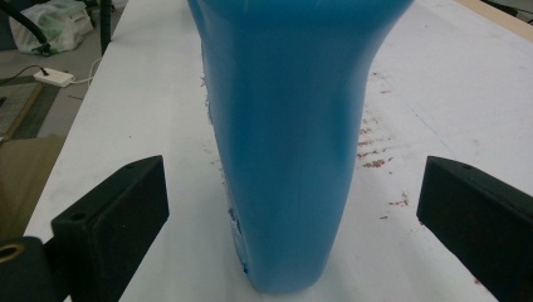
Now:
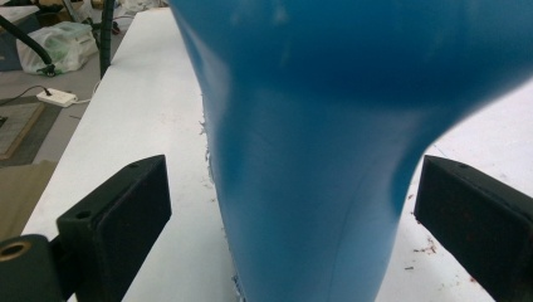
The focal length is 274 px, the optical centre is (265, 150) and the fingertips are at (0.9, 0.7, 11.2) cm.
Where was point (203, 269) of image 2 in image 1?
[204, 220]
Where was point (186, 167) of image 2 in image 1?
[187, 135]
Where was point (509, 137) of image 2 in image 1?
[486, 107]
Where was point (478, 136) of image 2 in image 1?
[457, 107]
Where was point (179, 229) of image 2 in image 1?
[181, 187]
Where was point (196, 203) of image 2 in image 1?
[197, 165]
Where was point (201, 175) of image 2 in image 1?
[201, 141]
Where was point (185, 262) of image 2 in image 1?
[188, 214]
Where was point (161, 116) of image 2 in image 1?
[162, 89]
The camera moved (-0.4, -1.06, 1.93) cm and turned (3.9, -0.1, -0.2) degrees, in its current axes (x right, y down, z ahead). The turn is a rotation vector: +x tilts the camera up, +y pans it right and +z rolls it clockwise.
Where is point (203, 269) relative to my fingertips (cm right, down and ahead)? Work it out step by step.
Match in image 1: (204, 220)
Lens distortion: small
With the camera's turn undone = (204, 220) rotated by (-3.9, 0.1, 0.2) degrees = (203, 240)
Disparity in y = 240 - 269 = -29 px
Pixels from centre = 240 - 150 = 90 px
Depth = (focal length * move down - pixels from centre * move ahead) / disparity = (274 * (-1.06) - 90 * 1.93) / (-29) = (-290.44 - 173.7) / (-29) = -464.14 / (-29) = 16.0 cm
Right of the camera = (x - centre x) * depth / focal length = (203 - 265) * 16.0 / 274 = -3.6 cm
Down from the camera = (y - centre y) * depth / focal length = (269 - 150) * 16.0 / 274 = 6.9 cm
Offset = (right, down, depth) - fingertips = (-3.6, 6.9, 16.0) - (0.9, 0.7, 11.2) = (-4.5, 6.2, 4.8) cm
Would the fingertips close on that exact spot? no
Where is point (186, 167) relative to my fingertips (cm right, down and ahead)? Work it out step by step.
Match in image 1: (187, 135)
Lens distortion: small
With the camera's turn undone = (187, 135) rotated by (-3.9, 0.1, 0.2) degrees = (188, 153)
Disparity in y = 153 - 167 = -14 px
Pixels from centre = 153 - 150 = 3 px
Depth = (focal length * move down - pixels from centre * move ahead) / disparity = (274 * (-1.06) - 3 * 1.93) / (-14) = (-290.44 - 5.79) / (-14) = -296.23 / (-14) = 21.2 cm
Right of the camera = (x - centre x) * depth / focal length = (186 - 265) * 21.2 / 274 = -6.1 cm
Down from the camera = (y - centre y) * depth / focal length = (167 - 150) * 21.2 / 274 = 1.3 cm
Offset = (right, down, depth) - fingertips = (-6.1, 1.3, 21.2) - (0.9, 0.7, 11.2) = (-7.0, 0.6, 10.0) cm
Would the fingertips close on that exact spot? no
